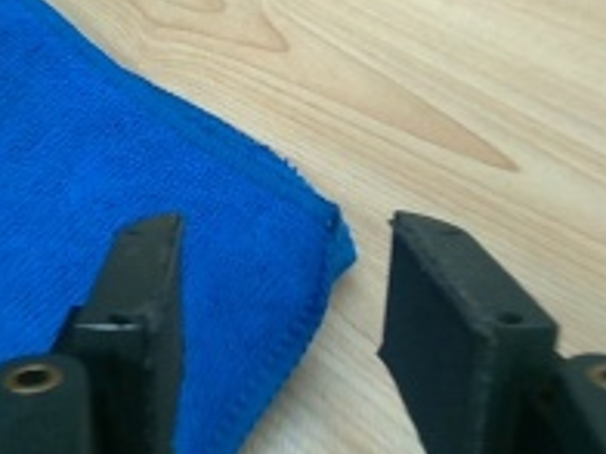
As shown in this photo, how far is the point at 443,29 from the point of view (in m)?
0.204

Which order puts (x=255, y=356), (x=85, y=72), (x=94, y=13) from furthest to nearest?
(x=94, y=13) → (x=85, y=72) → (x=255, y=356)

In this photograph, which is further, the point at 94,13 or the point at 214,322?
the point at 94,13

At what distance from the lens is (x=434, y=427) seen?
87mm

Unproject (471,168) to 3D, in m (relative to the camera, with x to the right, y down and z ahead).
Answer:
(0.043, -0.015, 0.181)

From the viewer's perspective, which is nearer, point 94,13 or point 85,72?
point 85,72

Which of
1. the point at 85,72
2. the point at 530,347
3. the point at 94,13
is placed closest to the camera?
the point at 530,347

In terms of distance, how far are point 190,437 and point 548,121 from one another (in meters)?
0.126

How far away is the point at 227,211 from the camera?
164mm

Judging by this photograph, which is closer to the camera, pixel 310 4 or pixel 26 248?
pixel 26 248

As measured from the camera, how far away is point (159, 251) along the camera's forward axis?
0.087m

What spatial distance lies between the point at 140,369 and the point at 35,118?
12.6 cm

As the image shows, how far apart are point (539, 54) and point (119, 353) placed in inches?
6.68

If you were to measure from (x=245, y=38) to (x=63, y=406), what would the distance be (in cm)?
15.7

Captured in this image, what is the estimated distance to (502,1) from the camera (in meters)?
0.211

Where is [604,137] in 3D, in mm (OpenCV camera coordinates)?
(79, -24, 188)

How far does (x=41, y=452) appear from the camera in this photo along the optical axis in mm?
55

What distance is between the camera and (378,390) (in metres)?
0.151

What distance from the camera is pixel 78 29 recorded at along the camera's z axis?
19.8 centimetres

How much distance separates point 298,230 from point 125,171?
0.047 m

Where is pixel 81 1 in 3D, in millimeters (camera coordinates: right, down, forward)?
(-70, -71, 204)

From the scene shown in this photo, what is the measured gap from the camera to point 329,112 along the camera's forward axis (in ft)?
0.614

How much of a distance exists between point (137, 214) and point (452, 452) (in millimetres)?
105
